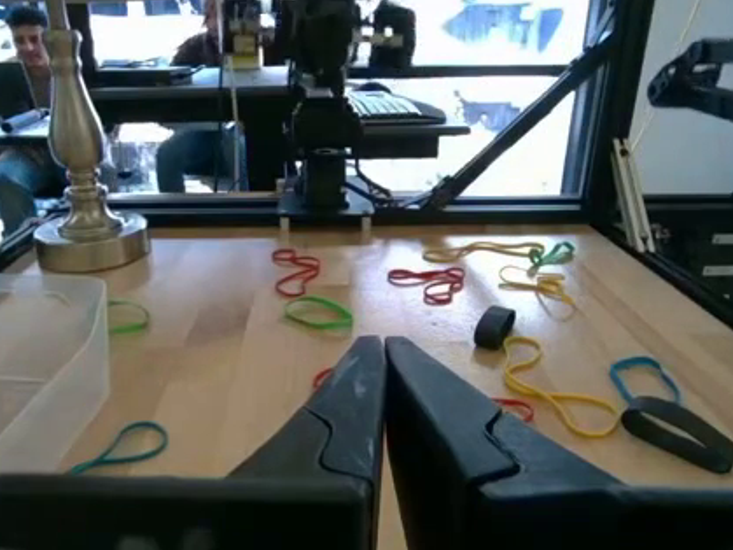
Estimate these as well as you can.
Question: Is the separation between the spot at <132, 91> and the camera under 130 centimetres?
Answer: Yes.

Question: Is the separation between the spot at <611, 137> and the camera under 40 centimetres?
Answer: No.

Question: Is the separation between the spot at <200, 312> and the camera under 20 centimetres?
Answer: No.

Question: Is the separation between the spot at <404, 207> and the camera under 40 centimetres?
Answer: No.

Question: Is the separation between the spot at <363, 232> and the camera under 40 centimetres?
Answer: No.

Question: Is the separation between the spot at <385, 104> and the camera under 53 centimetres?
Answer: No.

